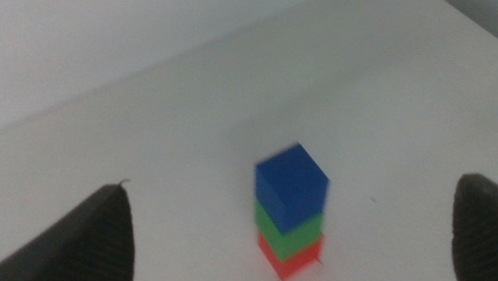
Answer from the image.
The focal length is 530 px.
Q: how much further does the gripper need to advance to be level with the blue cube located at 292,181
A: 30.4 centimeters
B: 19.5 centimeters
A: A: 30.4 centimeters
